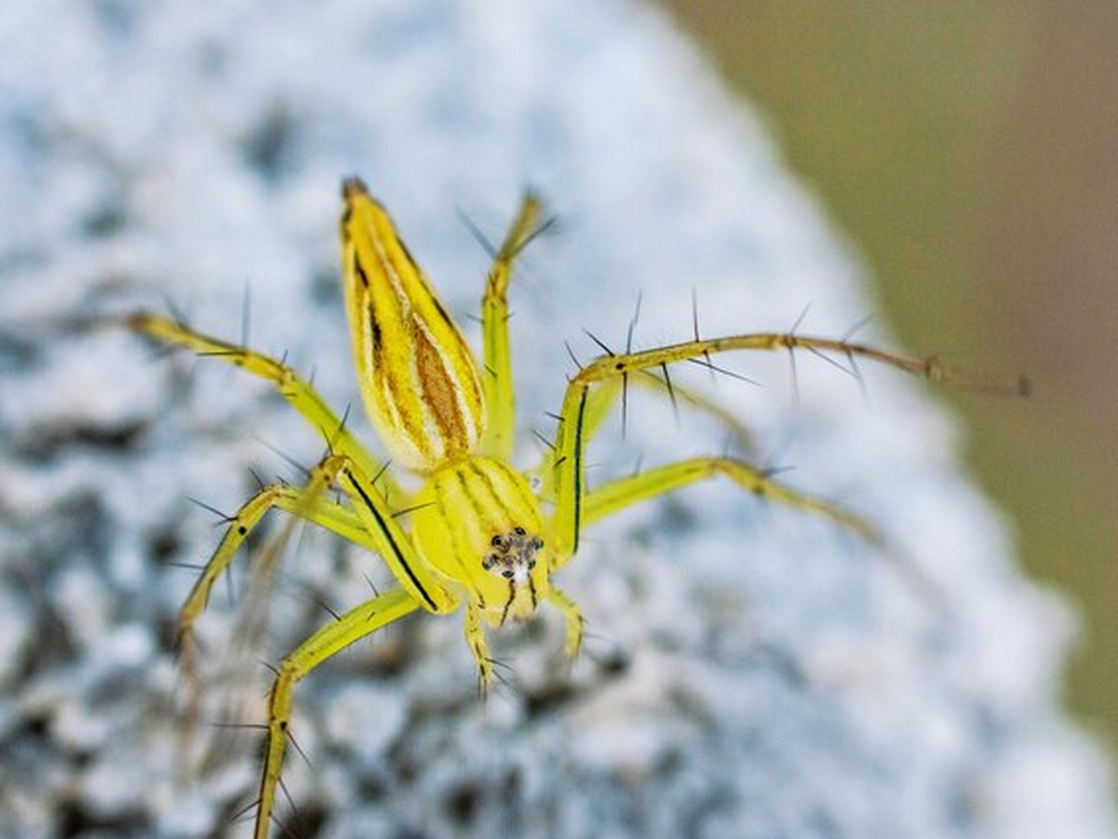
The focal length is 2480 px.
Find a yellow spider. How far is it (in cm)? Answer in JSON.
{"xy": [459, 463], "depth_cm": 5.1}
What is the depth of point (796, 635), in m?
0.055
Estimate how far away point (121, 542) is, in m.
0.050
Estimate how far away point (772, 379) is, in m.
0.062
